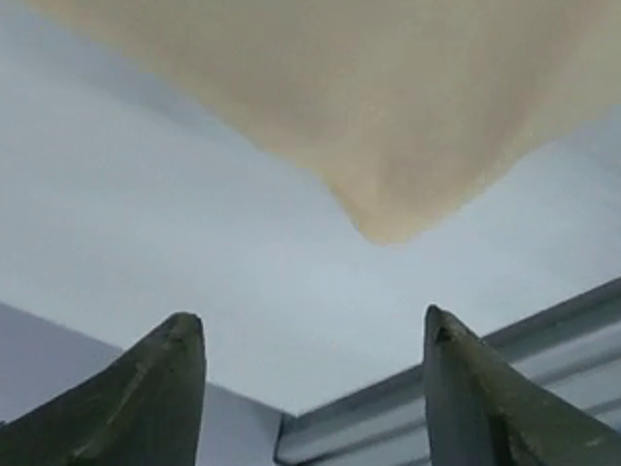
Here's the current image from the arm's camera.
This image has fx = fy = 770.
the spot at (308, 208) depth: 20.5 centimetres
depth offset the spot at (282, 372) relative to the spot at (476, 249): 9.0 centimetres
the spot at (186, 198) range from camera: 21.0 centimetres
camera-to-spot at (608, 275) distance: 21.0 centimetres
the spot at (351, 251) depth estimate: 22.0 centimetres
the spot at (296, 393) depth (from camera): 31.5 centimetres
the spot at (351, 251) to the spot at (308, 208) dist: 2.3 centimetres
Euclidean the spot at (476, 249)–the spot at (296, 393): 13.2 centimetres
